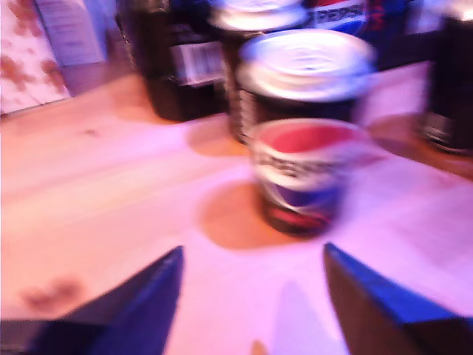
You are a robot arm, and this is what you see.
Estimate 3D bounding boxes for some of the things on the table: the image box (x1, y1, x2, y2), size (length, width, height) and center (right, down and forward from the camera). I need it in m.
1. pepsi can: [251, 118, 360, 236]; [0.056, 0.013, 0.089]; [0.038, 0.005, 0.194] m

